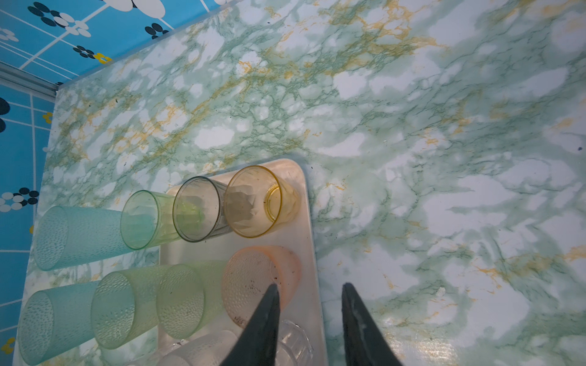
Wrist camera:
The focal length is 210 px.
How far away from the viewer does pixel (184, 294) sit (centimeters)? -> 23.2cm
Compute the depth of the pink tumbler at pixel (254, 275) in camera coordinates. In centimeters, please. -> 20.7cm
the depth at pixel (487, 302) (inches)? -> 8.2in
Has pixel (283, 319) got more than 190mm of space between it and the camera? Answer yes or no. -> yes
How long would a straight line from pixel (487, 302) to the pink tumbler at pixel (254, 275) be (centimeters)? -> 23.7cm
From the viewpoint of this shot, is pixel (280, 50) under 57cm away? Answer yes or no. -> yes
